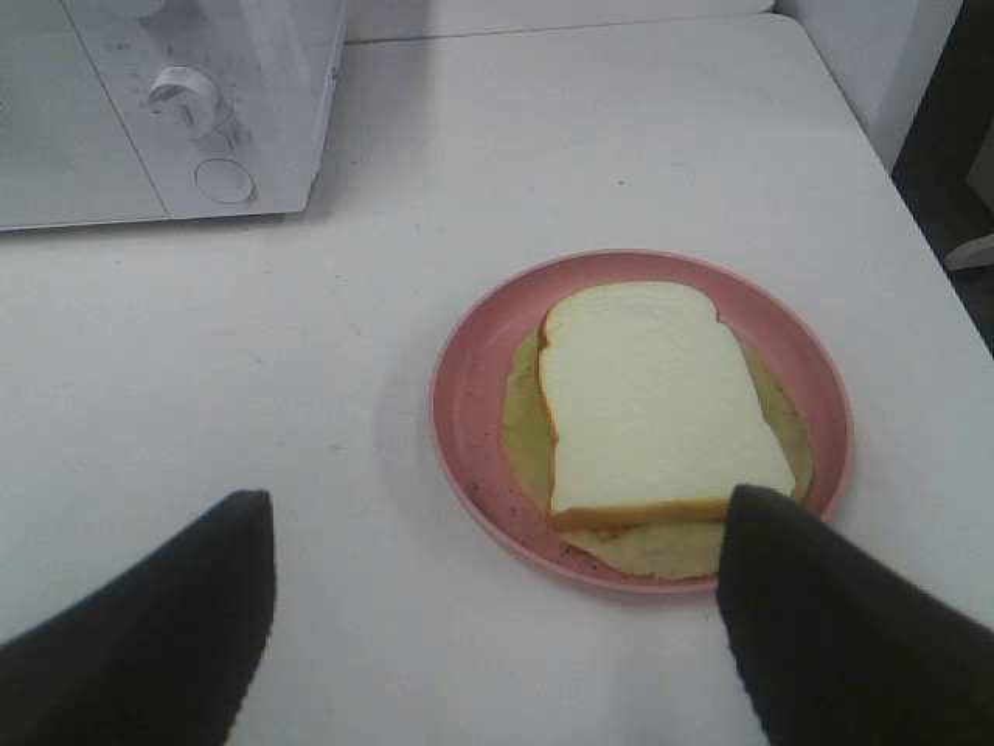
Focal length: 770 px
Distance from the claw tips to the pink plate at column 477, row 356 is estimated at 320 millimetres.
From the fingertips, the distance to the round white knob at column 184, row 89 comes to 397 millimetres.
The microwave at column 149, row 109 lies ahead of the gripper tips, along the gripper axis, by 383 millimetres.
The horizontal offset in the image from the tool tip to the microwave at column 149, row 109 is 196 millimetres left.
